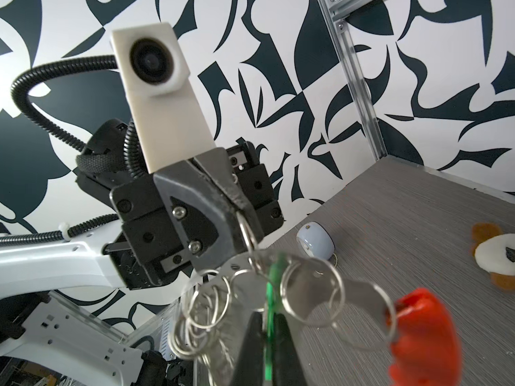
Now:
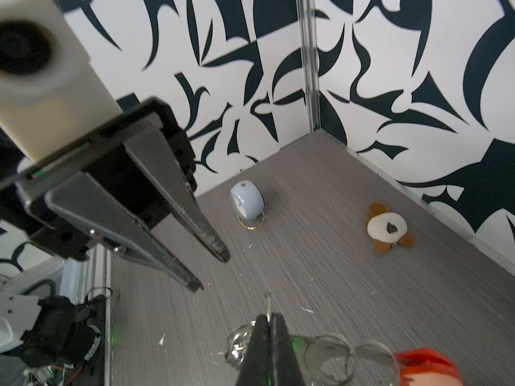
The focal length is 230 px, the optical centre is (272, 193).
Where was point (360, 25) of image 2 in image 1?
[404, 40]
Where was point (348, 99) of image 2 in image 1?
[411, 116]
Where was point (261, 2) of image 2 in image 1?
[301, 59]
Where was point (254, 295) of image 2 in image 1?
[336, 355]
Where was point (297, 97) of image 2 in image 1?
[354, 131]
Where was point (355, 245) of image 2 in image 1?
[463, 284]
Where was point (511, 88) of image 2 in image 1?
out of view
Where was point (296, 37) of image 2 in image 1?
[340, 76]
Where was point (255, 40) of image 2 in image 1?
[301, 91]
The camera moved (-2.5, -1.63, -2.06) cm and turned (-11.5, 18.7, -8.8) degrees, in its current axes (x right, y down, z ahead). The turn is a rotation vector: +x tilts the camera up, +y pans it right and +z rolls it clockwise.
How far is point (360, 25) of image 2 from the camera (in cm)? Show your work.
Same point in image 1: (404, 40)
Lens distortion: small, but non-square pixels can throw off triangulation
Depth: about 49.9 cm
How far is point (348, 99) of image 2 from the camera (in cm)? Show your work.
Same point in image 1: (411, 116)
Lens distortion: small, but non-square pixels can throw off triangulation
Depth: about 63.9 cm
